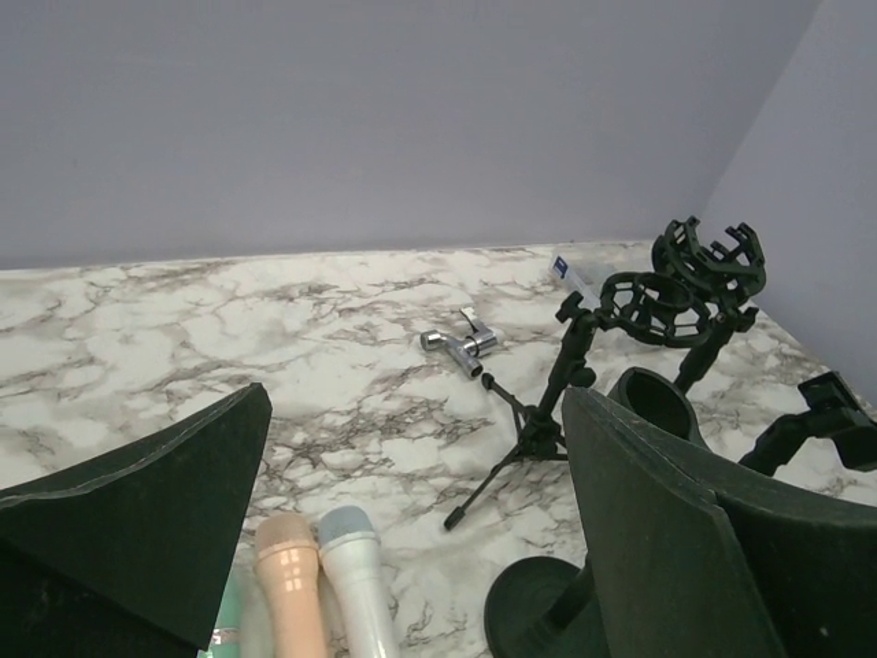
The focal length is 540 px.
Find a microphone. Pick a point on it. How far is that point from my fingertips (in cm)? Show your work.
Where the fingertips would meet: pixel (419, 403), depth ≈ 14.9 cm
Microphone: pixel (348, 538), depth ≈ 40.4 cm
Ahead = object depth - fingertip depth = 40.4 - 14.9 = 25.5 cm
Right of the fingertips ≈ -6.4 cm
Down from the fingertips ≈ 13.4 cm
Distance = √(ahead² + right² + down²) = √(25.5² + (-6.4)² + 13.4²) = 29.5 cm
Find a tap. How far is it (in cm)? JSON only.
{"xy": [483, 342], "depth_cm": 64.3}
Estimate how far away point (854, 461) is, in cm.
37.4
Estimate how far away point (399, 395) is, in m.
0.583
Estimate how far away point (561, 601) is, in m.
0.400
